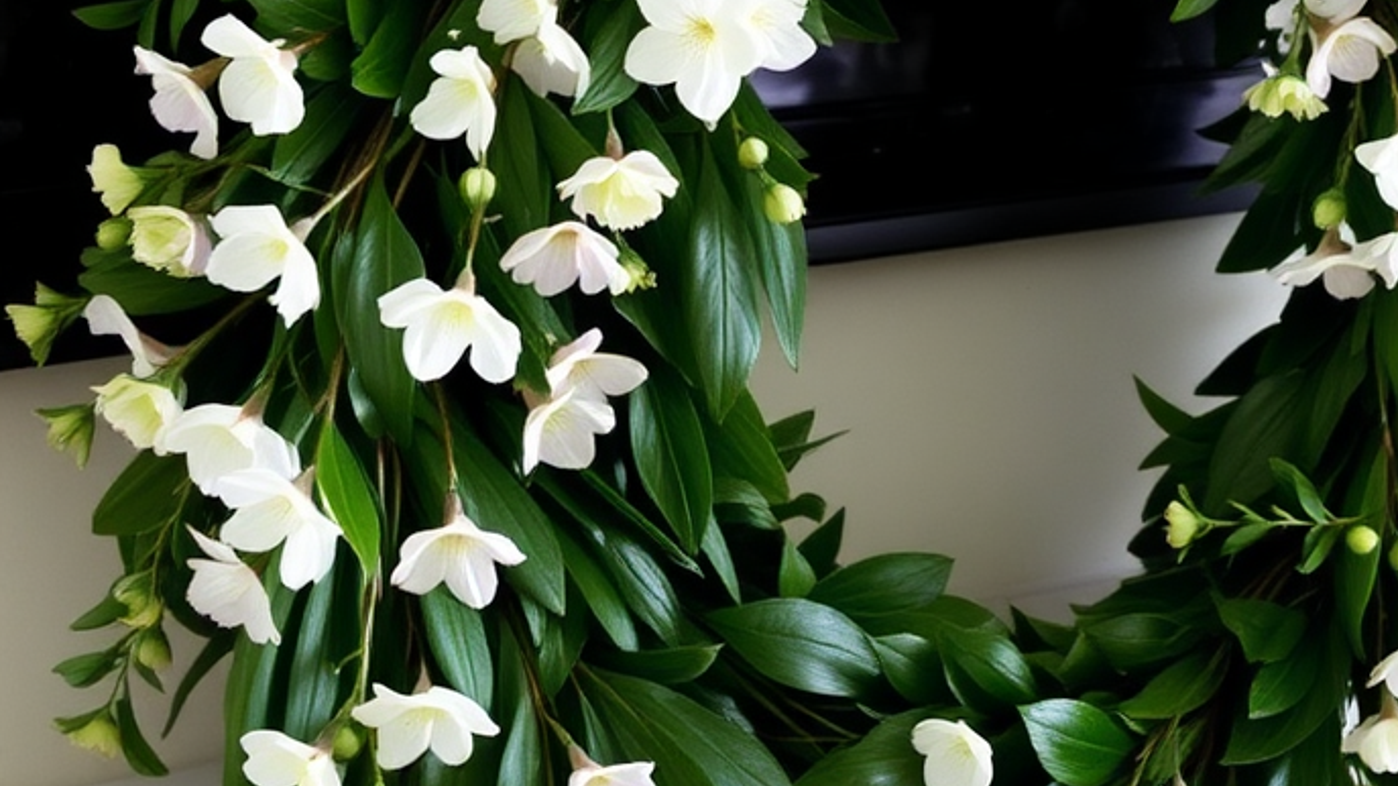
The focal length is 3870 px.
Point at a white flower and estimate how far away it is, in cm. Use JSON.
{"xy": [713, 33], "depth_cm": 112.6}
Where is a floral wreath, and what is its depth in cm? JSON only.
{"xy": [633, 235], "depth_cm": 117.7}
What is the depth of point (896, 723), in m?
1.196
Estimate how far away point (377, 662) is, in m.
1.147
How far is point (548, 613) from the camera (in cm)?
116.7
